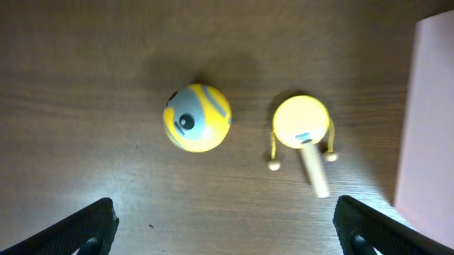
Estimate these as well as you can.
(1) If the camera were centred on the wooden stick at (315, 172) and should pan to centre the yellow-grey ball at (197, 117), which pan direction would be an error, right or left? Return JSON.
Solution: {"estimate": "right"}
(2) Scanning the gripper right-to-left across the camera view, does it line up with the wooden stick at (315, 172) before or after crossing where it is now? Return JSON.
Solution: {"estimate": "before"}
